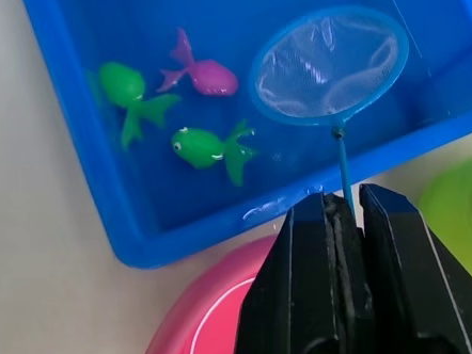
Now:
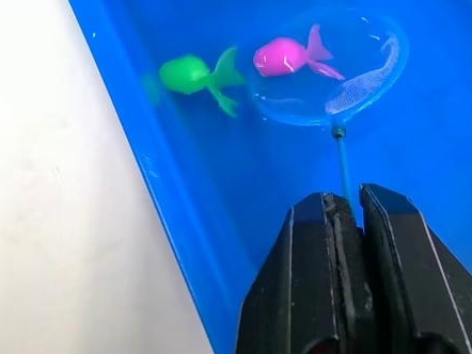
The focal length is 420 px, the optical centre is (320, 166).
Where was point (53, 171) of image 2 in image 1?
out of view
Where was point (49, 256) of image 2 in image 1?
out of view
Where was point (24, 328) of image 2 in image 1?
out of view
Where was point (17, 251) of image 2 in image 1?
out of view
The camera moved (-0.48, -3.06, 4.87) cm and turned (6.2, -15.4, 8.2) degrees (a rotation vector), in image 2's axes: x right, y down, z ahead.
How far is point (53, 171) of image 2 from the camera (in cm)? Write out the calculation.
Same point in image 1: out of view, so can't triangulate
Depth by eye ≈ 17.9 cm
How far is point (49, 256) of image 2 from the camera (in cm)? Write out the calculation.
Same point in image 1: out of view, so can't triangulate
Depth by eye ≈ 16.8 cm
